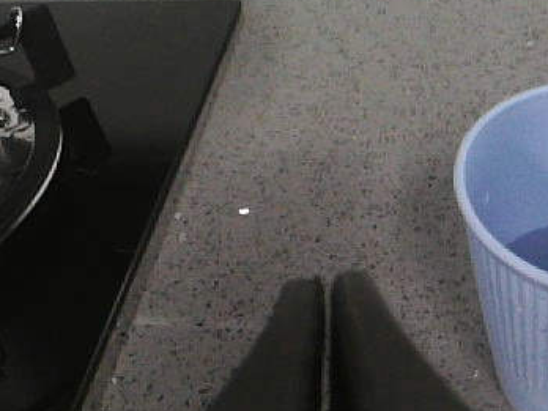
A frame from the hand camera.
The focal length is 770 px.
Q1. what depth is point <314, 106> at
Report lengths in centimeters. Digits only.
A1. 40.5

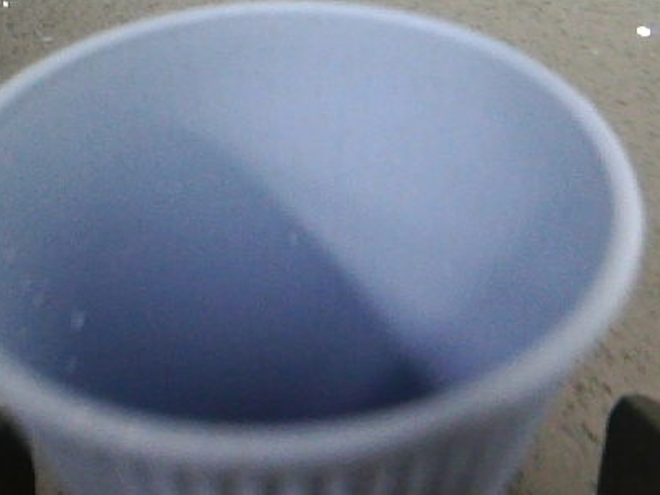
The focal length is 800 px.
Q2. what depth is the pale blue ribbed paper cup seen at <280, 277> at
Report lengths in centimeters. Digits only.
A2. 14.7

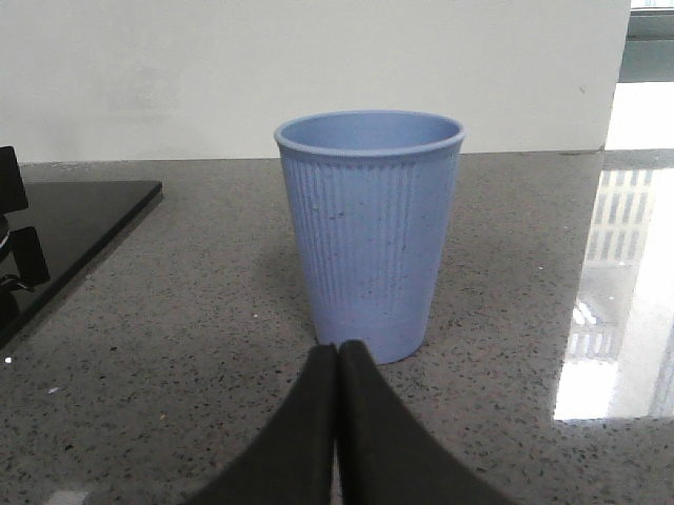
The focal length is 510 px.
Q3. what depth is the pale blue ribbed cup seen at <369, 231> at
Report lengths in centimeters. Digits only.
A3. 20.2

